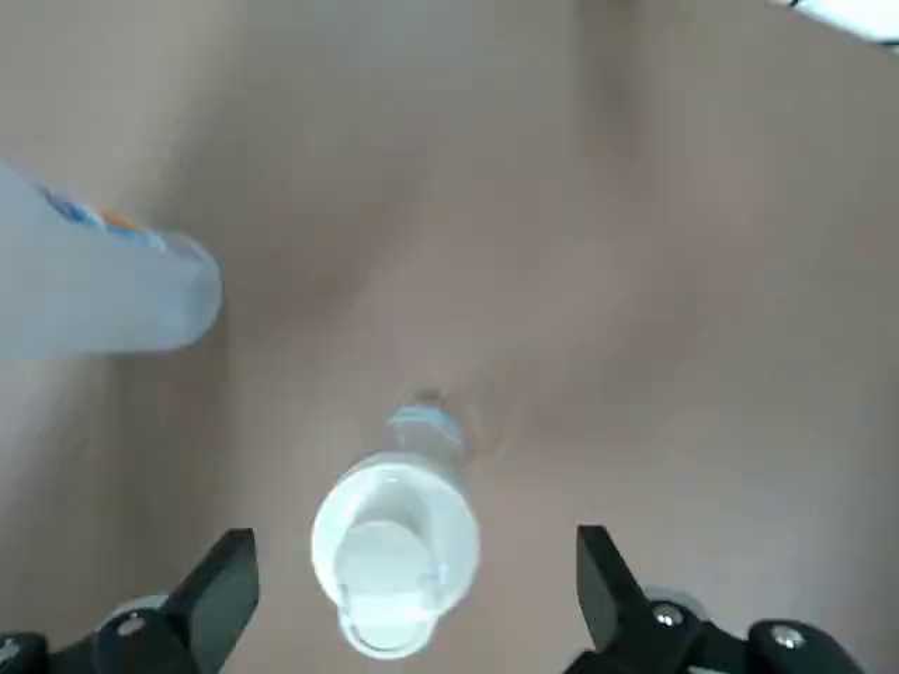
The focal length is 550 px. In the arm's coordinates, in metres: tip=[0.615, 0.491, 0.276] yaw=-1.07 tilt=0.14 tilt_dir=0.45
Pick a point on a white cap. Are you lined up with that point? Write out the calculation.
White cap: pixel (395, 530)
Spot straight below the gripper: (430, 475)
Error right in the image: about -0.013 m
Error up in the image: about -0.016 m
Image right, in the arm's axes = (cos(yaw), sin(yaw)) = (cos(-1.07), sin(-1.07)) = (0.480, -0.877)
Image up, in the arm's axes = (-sin(yaw), cos(yaw)) = (0.877, 0.480)
Move = error right * image right + error up * image up = -0.013 * (0.480, -0.877) + (-0.016) * (0.877, 0.480) = (-0.020, 0.004) m
Goal = tip + move = (0.615, 0.491) + (-0.020, 0.004) = (0.595, 0.495) m
Length of the move = sqrt((-0.020)^2 + 0.004^2) = 0.02040 m
Lined up (within 0.02 m)? 0.02040 >= 0.02, so no
